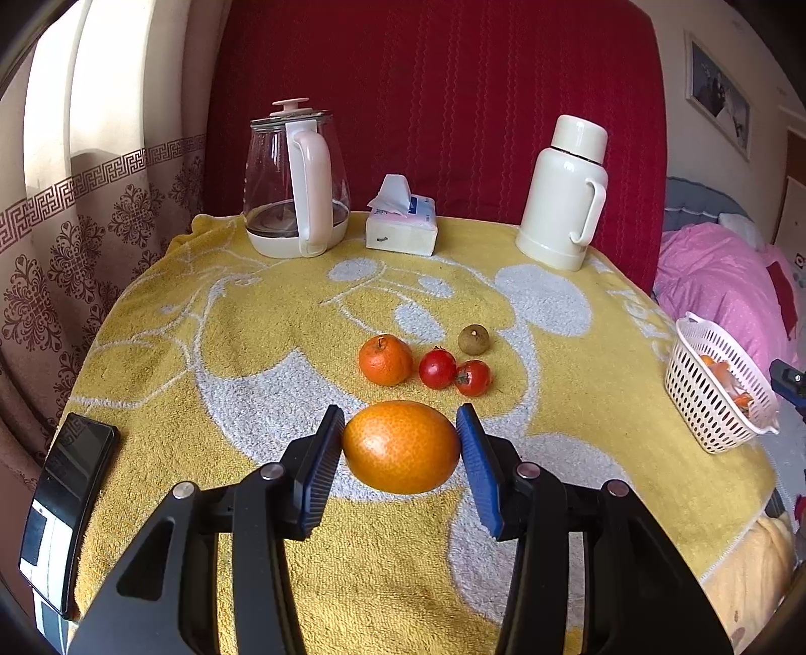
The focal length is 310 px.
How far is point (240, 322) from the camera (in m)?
0.262
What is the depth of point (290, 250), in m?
0.365
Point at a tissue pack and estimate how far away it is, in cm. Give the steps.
Position in the image: (400, 224)
Edges: (369, 209), (435, 218)
Size in pixels = sqrt((435 - 369)^2 + (218 - 209)^2) = 67 px
True size: about 8.9 cm
Depth = focal length * true size / size in pixels = 310 * 8.9 / 67 = 41.2 cm
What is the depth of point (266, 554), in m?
0.047
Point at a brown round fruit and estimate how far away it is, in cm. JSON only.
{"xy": [473, 339], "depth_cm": 25.3}
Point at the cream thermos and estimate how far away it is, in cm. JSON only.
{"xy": [565, 194], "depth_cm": 37.1}
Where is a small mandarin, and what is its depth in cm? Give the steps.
Position in the image: (386, 358)
Edges: (358, 365), (413, 356)
Size in pixels = sqrt((413 - 358)^2 + (365 - 356)^2) = 56 px
True size: about 4.0 cm
Depth = focal length * true size / size in pixels = 310 * 4.0 / 56 = 22.1 cm
